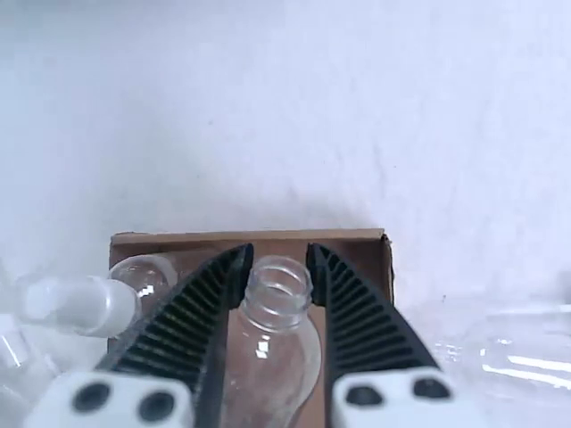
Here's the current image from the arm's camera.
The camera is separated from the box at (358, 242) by 0.243 m.
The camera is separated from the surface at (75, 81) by 0.302 m.
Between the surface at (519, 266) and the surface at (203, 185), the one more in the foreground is the surface at (519, 266).
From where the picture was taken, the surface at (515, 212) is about 0.234 m away.
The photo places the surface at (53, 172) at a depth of 0.301 m.
